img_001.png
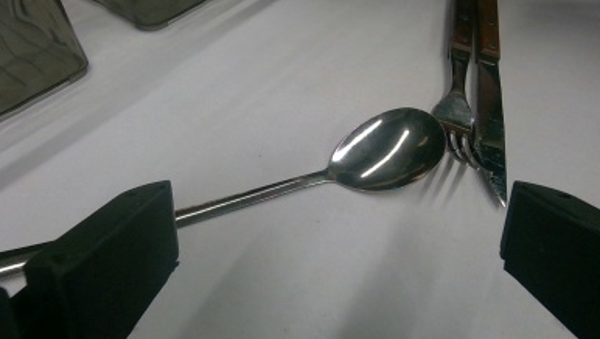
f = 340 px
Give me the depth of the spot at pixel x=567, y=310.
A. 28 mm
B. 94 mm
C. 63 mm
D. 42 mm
C
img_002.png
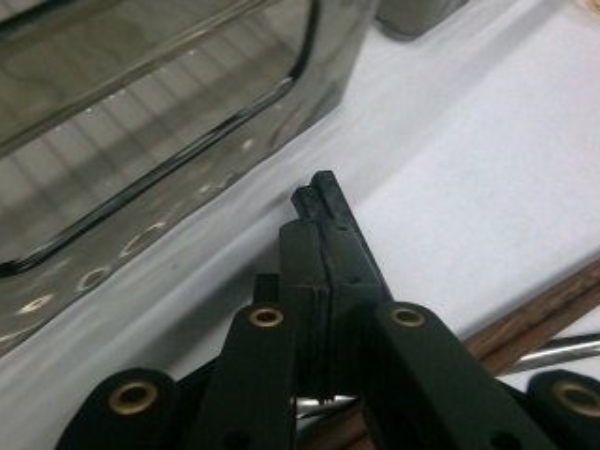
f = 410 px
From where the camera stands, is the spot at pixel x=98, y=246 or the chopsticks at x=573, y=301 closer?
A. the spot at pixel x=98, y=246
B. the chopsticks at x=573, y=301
A
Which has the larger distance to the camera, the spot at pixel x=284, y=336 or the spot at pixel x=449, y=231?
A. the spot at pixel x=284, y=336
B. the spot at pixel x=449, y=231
B
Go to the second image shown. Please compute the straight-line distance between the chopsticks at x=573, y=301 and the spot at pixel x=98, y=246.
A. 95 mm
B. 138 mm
B
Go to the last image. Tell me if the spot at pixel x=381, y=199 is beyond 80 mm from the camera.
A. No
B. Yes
B
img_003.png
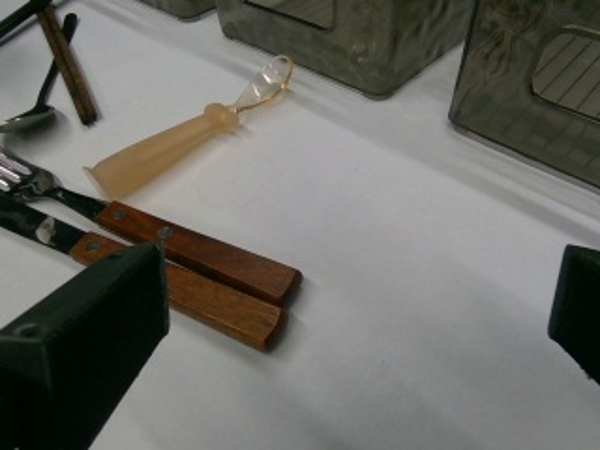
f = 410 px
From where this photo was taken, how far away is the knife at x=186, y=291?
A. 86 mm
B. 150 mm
B
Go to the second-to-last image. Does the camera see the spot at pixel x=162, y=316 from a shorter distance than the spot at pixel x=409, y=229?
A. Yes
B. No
A
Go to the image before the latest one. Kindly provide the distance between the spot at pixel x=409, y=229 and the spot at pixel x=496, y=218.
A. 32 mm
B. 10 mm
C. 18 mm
A
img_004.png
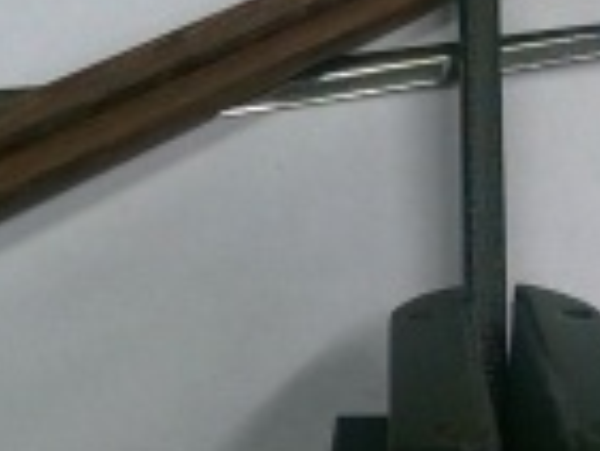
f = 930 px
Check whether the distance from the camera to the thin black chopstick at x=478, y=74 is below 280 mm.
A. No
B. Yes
B
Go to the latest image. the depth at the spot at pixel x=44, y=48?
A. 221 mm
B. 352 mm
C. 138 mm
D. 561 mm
C
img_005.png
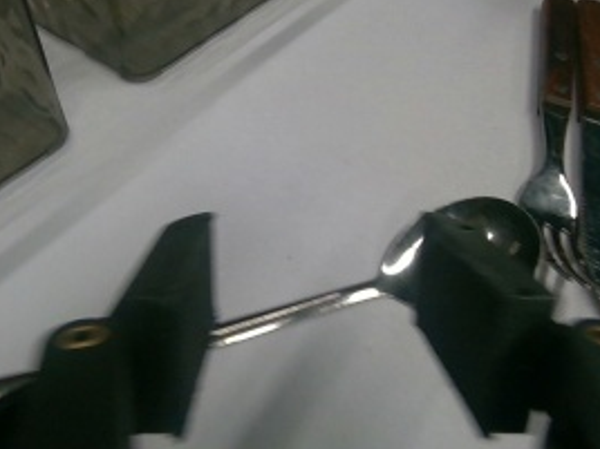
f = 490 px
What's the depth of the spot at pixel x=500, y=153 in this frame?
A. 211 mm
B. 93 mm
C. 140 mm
A
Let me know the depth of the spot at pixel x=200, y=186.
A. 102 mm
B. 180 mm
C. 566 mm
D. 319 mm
B
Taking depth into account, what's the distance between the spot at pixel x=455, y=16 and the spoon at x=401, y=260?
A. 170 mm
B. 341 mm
A
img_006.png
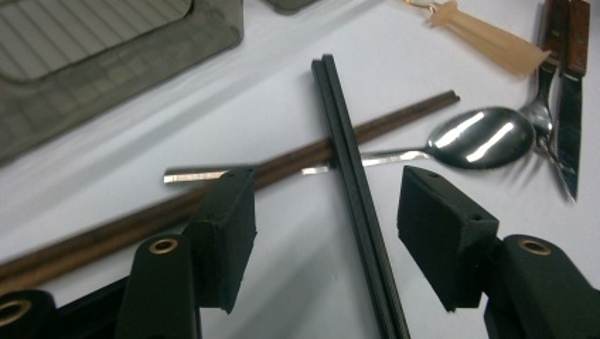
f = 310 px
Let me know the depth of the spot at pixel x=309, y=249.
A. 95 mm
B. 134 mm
B
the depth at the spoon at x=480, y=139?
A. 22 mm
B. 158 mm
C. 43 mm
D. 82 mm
B
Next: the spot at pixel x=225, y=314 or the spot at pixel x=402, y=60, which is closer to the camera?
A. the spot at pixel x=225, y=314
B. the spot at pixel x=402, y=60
A
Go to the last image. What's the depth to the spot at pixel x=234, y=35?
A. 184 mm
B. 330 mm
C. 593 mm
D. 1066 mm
A
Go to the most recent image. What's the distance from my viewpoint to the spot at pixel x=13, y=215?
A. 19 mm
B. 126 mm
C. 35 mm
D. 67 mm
B
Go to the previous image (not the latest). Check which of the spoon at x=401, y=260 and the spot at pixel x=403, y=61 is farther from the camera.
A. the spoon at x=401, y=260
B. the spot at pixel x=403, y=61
B
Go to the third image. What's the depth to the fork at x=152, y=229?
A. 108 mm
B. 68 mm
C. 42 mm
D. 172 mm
D
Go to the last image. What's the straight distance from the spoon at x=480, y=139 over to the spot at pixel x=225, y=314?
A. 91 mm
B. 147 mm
B
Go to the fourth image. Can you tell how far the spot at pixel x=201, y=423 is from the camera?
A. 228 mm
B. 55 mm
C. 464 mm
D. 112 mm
D
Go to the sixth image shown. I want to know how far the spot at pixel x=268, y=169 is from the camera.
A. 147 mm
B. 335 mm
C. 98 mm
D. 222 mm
A
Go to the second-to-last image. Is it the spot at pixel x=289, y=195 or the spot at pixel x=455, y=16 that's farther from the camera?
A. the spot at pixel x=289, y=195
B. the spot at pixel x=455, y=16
B
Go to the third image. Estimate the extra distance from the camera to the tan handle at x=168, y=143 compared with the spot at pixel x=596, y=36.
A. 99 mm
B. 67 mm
B
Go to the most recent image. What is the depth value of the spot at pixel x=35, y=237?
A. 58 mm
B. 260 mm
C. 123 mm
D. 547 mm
C
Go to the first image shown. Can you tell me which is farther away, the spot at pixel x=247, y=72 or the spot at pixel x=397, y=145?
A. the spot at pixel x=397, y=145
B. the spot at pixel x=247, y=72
B
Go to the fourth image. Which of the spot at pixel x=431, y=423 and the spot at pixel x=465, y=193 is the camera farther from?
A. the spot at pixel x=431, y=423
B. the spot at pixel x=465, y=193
B
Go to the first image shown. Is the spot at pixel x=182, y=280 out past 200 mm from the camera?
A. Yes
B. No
B
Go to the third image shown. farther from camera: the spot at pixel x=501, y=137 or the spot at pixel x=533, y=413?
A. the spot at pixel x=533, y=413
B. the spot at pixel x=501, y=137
B
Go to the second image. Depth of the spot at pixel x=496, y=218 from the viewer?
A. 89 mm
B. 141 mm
B
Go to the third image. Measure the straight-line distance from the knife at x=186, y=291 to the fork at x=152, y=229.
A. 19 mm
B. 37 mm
B
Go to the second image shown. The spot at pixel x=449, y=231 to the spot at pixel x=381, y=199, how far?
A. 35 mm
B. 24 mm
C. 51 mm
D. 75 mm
B
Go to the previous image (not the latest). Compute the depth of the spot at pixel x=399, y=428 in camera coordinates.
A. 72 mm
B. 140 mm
B
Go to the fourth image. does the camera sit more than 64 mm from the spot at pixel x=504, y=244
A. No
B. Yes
B
